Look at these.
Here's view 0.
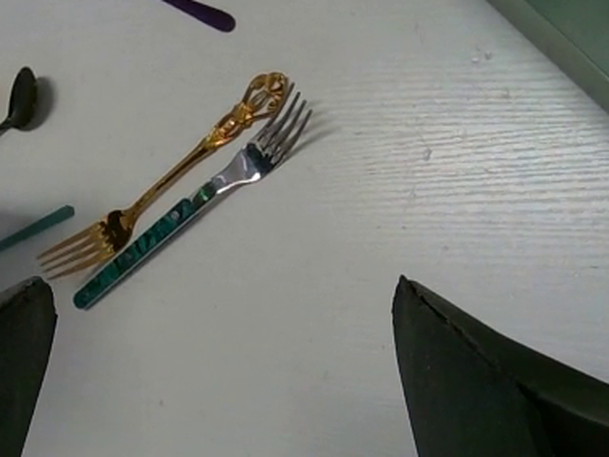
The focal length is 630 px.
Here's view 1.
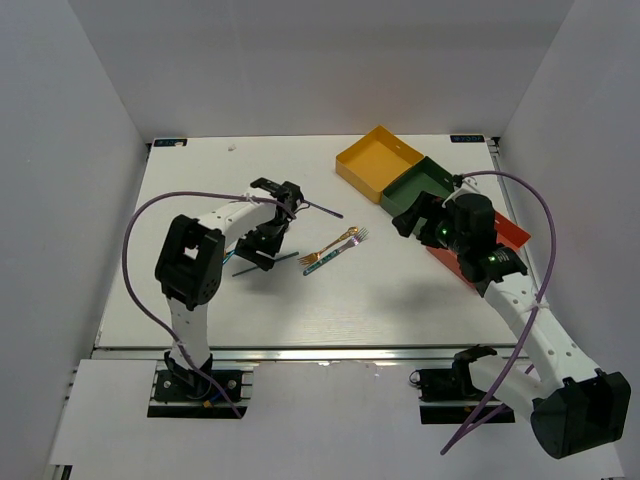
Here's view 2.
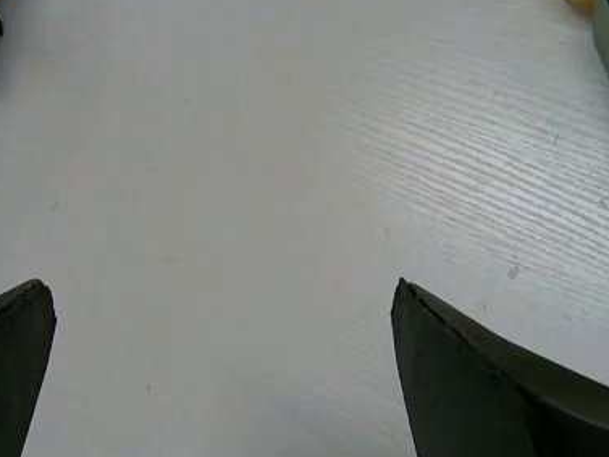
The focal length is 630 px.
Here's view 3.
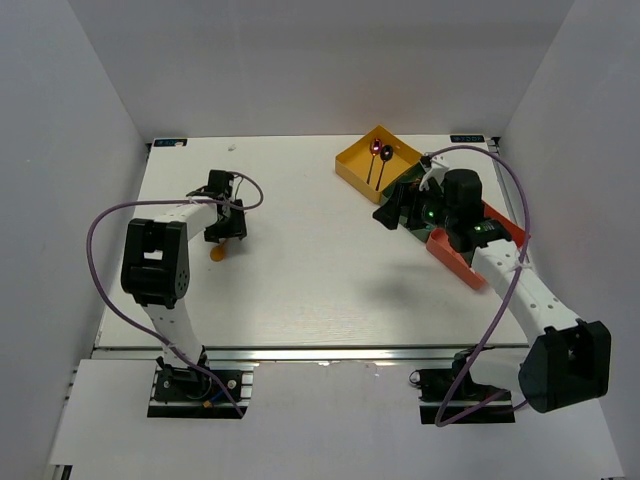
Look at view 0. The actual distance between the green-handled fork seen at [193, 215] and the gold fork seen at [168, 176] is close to 3.3cm.
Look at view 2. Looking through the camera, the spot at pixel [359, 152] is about 35.4cm away.
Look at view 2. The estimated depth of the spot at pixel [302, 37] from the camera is 37.7cm.
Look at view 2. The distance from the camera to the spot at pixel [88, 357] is 40.0cm.
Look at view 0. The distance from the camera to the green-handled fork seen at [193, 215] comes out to 38.3cm.
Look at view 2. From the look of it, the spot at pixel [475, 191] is 32.9cm from the camera.
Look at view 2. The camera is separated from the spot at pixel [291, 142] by 37.0cm.
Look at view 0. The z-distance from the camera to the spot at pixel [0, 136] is 47.6cm.
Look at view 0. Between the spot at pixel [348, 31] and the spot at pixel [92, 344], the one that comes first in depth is the spot at pixel [348, 31].
